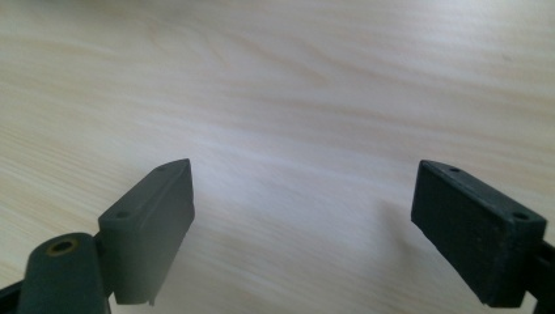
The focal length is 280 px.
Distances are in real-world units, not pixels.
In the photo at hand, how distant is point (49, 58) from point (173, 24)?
0.082 meters

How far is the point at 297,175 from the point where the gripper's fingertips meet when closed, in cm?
1.8

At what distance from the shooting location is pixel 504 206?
0.067 m

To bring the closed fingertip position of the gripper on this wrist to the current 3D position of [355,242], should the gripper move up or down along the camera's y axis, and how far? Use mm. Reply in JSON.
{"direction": "down", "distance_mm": 27}

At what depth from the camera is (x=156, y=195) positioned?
0.075 meters

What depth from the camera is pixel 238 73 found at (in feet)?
0.518

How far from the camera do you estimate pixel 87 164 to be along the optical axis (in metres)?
0.145

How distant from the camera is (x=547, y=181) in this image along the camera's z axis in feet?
0.387

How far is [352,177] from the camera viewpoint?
12.8 centimetres

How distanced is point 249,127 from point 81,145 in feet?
0.296

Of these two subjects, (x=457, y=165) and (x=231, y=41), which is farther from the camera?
(x=231, y=41)

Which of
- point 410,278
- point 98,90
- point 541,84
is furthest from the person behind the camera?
point 98,90

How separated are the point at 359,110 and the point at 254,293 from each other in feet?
0.316

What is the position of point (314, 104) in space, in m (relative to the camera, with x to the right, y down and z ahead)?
(0.020, -0.027, 0.145)

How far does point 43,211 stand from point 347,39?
18.0 cm

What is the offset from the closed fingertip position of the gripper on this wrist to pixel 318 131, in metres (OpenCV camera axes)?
(0.012, -0.021, 0.026)

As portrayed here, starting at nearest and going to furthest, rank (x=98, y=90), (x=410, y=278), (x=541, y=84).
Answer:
(x=410, y=278) < (x=541, y=84) < (x=98, y=90)

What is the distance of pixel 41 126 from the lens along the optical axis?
0.157 meters

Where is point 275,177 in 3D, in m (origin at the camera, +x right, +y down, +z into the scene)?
(0.000, 0.009, 0.131)

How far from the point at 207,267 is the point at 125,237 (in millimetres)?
61

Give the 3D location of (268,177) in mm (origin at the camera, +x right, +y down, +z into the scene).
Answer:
(-3, 9, 132)

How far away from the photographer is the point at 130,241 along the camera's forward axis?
64 millimetres

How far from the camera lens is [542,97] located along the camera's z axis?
13.3 centimetres

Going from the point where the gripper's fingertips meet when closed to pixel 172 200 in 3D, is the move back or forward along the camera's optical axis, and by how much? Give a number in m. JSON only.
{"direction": "back", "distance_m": 0.030}

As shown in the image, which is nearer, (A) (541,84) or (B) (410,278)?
(B) (410,278)

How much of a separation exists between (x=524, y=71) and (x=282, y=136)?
0.124 meters

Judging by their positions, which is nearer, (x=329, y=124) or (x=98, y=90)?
(x=329, y=124)
